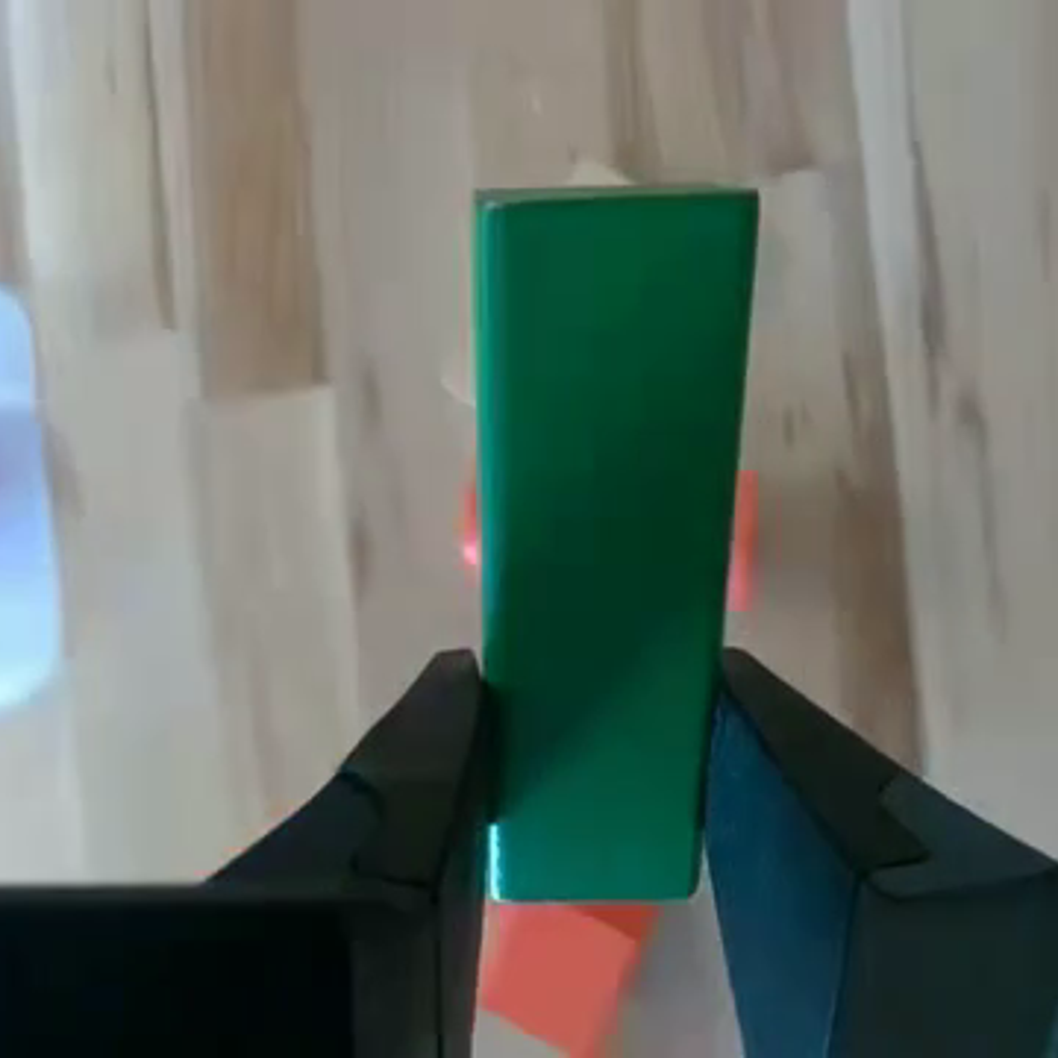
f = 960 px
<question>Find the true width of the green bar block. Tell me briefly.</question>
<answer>Looks like 0.021m.</answer>
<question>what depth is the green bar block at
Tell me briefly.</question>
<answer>0.075m or so.</answer>
